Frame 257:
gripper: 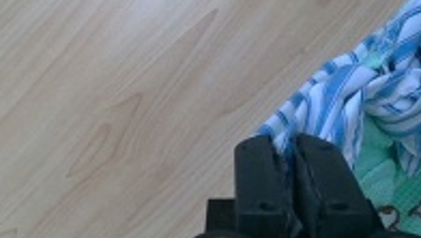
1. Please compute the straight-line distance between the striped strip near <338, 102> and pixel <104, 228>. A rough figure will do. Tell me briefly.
Looks like 16 centimeters.
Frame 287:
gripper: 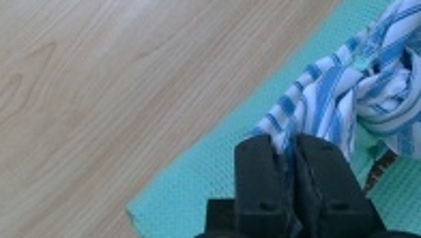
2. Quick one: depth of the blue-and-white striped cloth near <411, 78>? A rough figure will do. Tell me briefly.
13 centimeters or so.
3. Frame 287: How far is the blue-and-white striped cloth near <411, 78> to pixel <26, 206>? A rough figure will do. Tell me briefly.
It's about 17 centimeters.
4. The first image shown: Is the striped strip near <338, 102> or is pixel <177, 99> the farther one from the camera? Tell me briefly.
pixel <177, 99>
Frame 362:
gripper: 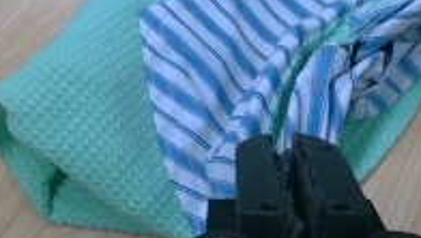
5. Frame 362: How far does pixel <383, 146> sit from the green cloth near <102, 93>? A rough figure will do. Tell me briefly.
Roughly 9 centimeters in a straight line.
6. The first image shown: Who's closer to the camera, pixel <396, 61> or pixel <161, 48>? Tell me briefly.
Pixel <396, 61>, it seems.
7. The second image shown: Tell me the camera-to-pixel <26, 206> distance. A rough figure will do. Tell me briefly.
22 centimeters or so.
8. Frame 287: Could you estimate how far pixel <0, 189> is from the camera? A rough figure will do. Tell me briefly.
Around 22 centimeters.
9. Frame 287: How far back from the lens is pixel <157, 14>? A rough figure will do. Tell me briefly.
Estimated at 26 centimeters.
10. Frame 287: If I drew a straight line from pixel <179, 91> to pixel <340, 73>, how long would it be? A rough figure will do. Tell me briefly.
Estimated: 12 centimeters.
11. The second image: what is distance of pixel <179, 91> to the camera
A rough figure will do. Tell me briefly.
Depth: 23 centimeters.
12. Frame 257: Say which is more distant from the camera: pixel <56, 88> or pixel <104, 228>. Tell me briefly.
It's pixel <56, 88>.
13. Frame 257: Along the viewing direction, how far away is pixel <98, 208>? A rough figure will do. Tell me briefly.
Roughly 24 centimeters.
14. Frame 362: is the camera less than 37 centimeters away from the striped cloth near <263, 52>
Yes
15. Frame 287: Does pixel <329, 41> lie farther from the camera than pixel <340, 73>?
Yes
